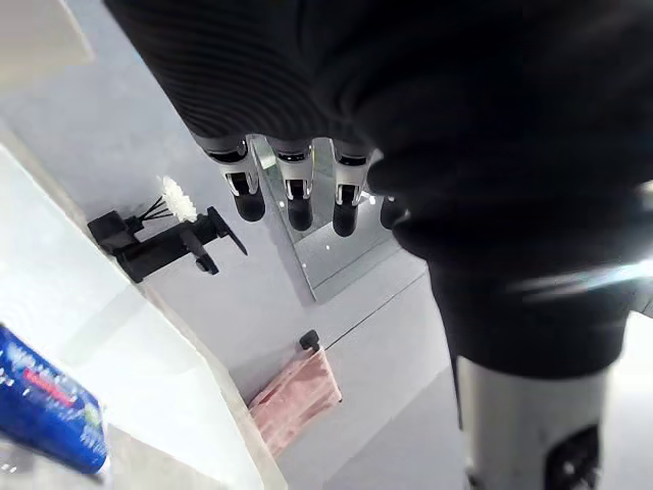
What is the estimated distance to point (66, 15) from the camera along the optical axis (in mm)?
124

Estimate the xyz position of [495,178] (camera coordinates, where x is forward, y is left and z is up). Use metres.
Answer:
(0.047, -0.025, 0.012)

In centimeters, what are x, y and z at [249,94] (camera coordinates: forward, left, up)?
(6.8, 1.9, 3.6)

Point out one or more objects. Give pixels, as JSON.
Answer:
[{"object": "tube", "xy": [46, 403]}]

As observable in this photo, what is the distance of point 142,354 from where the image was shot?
501 mm

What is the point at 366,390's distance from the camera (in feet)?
4.565

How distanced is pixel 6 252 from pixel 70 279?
70 millimetres

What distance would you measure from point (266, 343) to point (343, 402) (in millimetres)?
634

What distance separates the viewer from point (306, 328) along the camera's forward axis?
3.065ft

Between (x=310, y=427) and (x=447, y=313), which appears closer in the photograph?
(x=447, y=313)

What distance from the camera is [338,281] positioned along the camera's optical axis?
3.035ft

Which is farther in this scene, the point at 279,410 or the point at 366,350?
the point at 366,350

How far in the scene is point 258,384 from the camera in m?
0.907

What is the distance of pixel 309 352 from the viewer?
0.942 metres

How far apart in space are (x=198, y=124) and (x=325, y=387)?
1095 millimetres

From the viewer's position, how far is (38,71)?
0.129 m

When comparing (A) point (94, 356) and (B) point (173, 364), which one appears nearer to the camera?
(A) point (94, 356)

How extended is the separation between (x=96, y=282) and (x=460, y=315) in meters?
0.499
